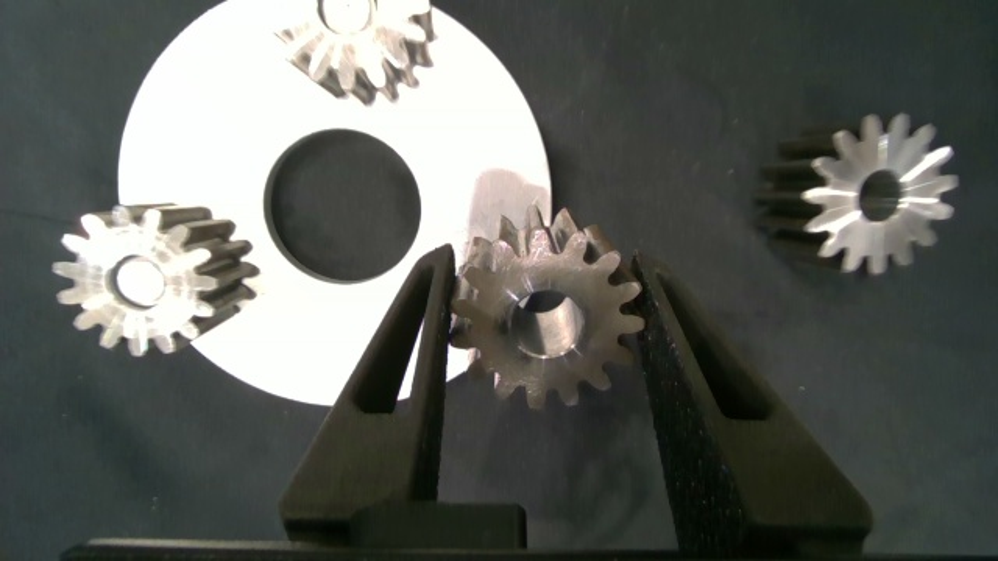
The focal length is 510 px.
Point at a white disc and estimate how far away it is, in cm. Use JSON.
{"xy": [226, 106], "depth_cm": 16.0}
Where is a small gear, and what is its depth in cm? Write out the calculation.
Location: (158, 273)
Edges: (149, 206), (164, 352)
Apparent size = sqrt((164 - 149)^2 + (352 - 206)^2) = 147 px
True size: about 4.3 cm
Depth = focal length * true size / apparent size = 510 * 4.3 / 147 = 14.9 cm
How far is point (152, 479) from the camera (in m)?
0.188
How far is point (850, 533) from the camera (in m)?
0.064
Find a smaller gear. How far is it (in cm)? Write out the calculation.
Location: (359, 44)
Edges: (289, 52), (428, 52)
Apparent size = 428 - 289 = 139 px
True size: about 4.1 cm
Depth = focal length * true size / apparent size = 510 * 4.1 / 139 = 15.0 cm
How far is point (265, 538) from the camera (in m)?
0.197
